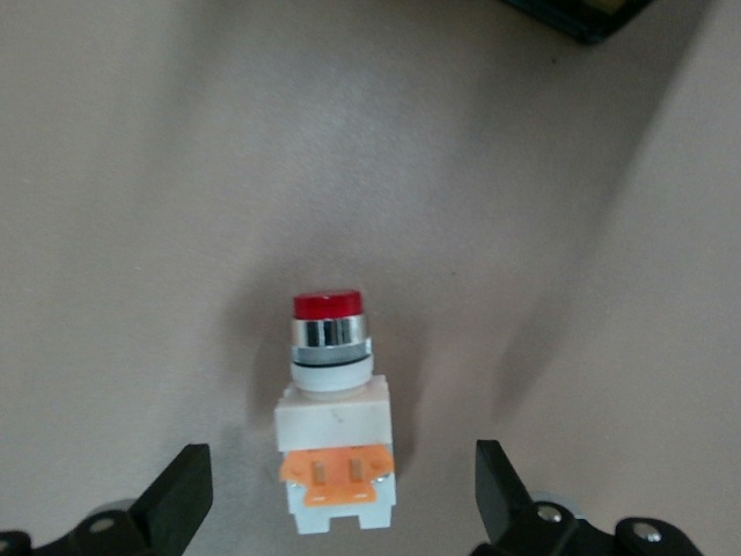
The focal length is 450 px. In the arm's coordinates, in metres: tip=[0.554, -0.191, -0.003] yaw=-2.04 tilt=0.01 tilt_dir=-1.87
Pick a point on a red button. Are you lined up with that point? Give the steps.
Red button: pixel (317, 306)
Going straight down, the gripper lands at: (345, 452)
Gap right in the image ≈ -0.007 m
Gap up in the image ≈ 0.057 m
Image right, in the arm's axes = (cos(yaw), sin(yaw)) = (cos(-2.04), sin(-2.04)) = (-0.452, -0.892)
Image up, in the arm's axes = (-sin(yaw), cos(yaw)) = (0.892, -0.452)
Move = gap right · image right + gap up · image up = -0.007 · (-0.452, -0.892) + 0.057 · (0.892, -0.452) = (0.054, -0.020) m
Goal = tip + move = (0.554, -0.191) + (0.054, -0.020) = (0.608, -0.211) m
Distance to move = √(0.054² + (-0.020)²) = 0.058 m
Lined up (within 0.02 m)? 0.058 ≥ 0.02, so no
